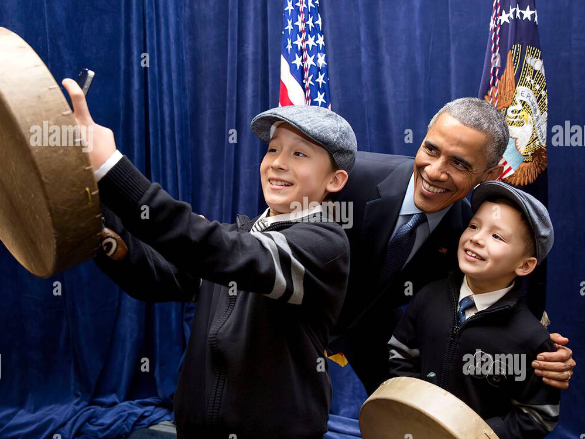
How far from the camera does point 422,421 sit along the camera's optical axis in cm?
144

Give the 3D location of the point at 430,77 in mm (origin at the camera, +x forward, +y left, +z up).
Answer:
(3091, -763, 781)

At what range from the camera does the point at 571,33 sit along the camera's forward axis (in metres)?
2.82

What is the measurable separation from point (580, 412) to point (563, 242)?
3.07 feet

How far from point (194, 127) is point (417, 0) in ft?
4.90

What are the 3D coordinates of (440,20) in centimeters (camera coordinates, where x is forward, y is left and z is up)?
(304, -80, 107)

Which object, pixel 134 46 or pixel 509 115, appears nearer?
pixel 509 115

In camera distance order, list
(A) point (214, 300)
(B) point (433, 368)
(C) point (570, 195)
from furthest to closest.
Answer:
(C) point (570, 195) → (B) point (433, 368) → (A) point (214, 300)

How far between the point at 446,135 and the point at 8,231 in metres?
1.30

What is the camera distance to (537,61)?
2343 mm

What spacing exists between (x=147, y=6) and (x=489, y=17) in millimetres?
1901

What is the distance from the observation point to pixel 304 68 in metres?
2.95

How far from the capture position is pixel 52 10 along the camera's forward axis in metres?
3.21

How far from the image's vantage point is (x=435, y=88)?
10.1ft

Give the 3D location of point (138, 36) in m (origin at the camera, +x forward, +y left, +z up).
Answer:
(3.33, 0.88, 1.05)

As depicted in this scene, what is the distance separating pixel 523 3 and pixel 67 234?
84.9 inches

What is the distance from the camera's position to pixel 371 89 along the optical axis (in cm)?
317

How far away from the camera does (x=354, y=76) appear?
3190 mm

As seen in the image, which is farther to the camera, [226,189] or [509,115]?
[226,189]

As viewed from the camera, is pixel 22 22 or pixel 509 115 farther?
pixel 22 22

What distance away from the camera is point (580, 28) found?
2812 mm

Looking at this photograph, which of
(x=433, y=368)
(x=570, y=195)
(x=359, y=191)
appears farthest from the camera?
(x=570, y=195)

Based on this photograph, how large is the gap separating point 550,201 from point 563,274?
0.39 m
